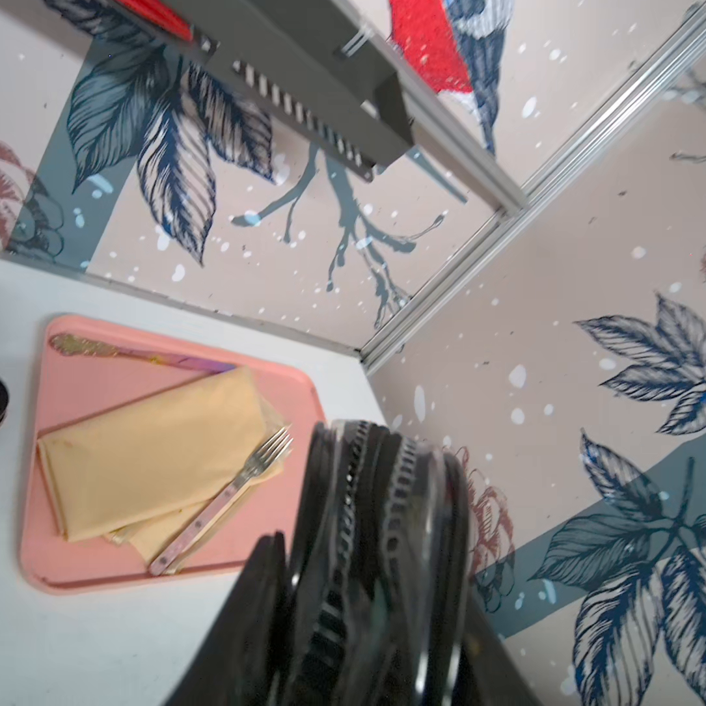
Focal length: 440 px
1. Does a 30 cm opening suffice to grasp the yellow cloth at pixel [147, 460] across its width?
yes
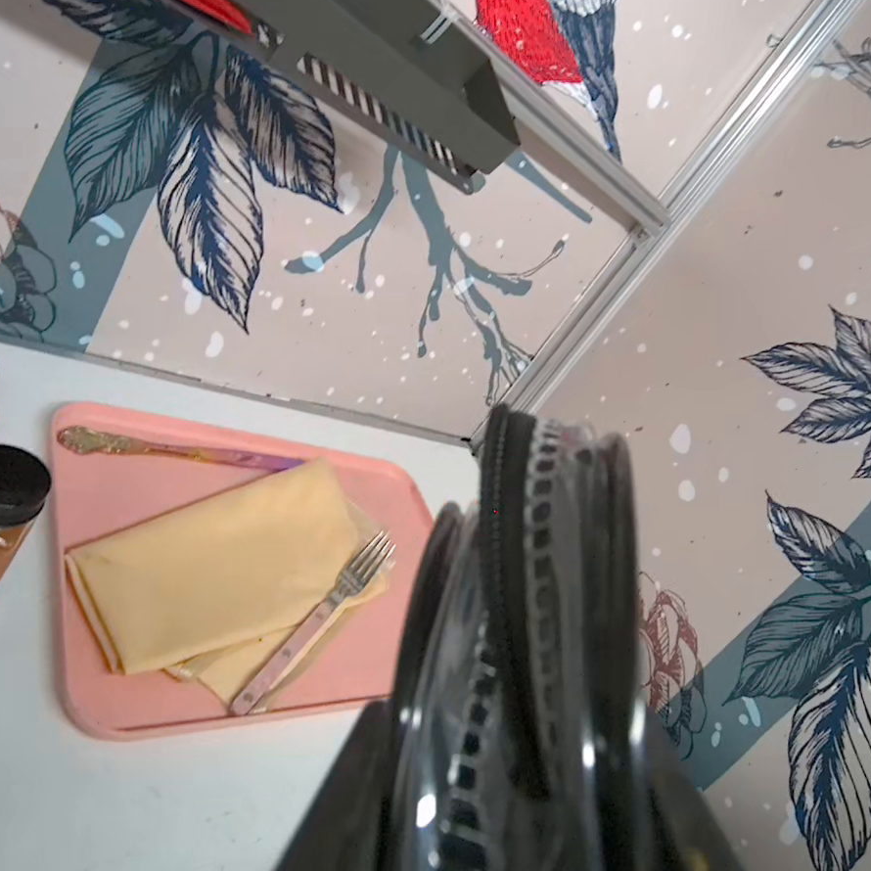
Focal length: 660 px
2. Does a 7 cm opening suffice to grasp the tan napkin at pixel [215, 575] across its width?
no
